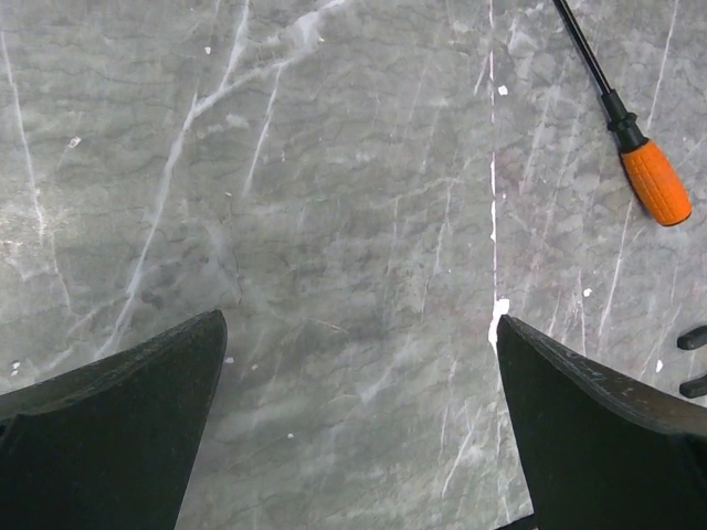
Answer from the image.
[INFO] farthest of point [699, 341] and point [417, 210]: Point [699, 341]
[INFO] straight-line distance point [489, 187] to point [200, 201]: 15.7 centimeters
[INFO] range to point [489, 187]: 26.7 centimeters
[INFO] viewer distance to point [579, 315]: 30.5 centimeters
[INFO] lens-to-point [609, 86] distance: 30.6 centimeters
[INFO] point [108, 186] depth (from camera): 17.8 centimeters
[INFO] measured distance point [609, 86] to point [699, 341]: 21.7 centimeters
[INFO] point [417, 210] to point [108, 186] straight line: 13.8 centimeters
